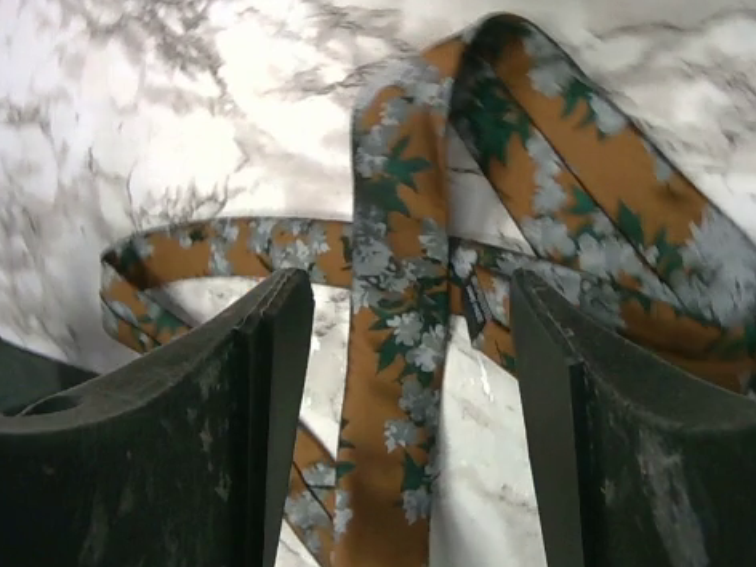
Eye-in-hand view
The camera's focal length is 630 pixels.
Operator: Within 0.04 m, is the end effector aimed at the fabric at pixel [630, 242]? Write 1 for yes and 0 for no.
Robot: 0
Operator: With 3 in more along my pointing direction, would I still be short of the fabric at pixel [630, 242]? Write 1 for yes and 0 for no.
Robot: 0
